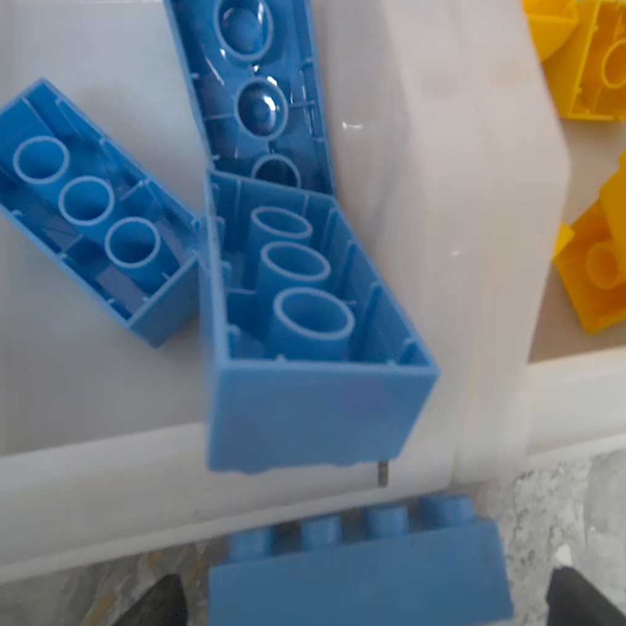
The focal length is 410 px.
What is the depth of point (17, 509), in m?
0.075
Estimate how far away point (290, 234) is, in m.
0.085
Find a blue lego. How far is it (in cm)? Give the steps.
Location: (356, 610)
Edge pixels: (209, 609), (503, 551)
Apparent size = sqrt((503 - 209)^2 + (609 - 551)^2) = 300 px
True size ≈ 6.3 cm
Distance = focal length * true size / apparent size = 410 * 6.3 / 300 = 8.6 cm
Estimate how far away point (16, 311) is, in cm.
11.8
